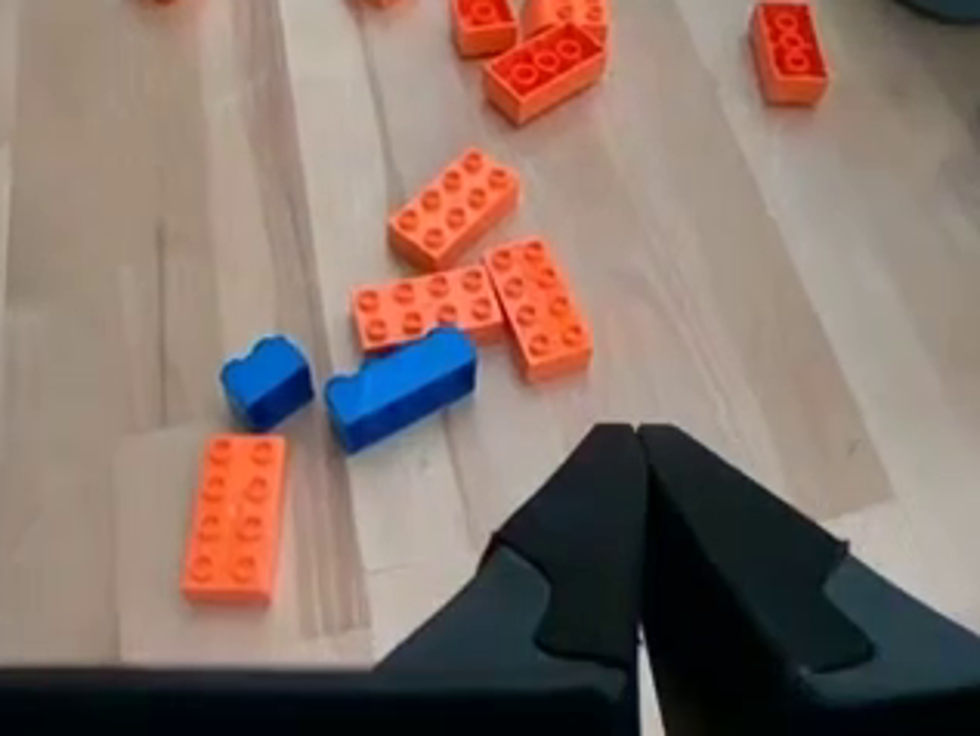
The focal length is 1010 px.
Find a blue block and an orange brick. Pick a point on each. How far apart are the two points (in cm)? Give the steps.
Blue block: pixel (415, 381), depth ≈ 41.9 cm
Orange brick: pixel (459, 205), depth ≈ 48.8 cm
Offset in the image plane ≈ 7.9 cm
Depth offset = 48.8 − 41.9 = 6.9 cm
Total distance = √(offset in the image plane² + depth offset²) = √(7.9² + 6.9²) = 10.5 cm
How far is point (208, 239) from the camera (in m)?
0.483
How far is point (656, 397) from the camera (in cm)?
46.1
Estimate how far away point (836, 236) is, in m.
0.524
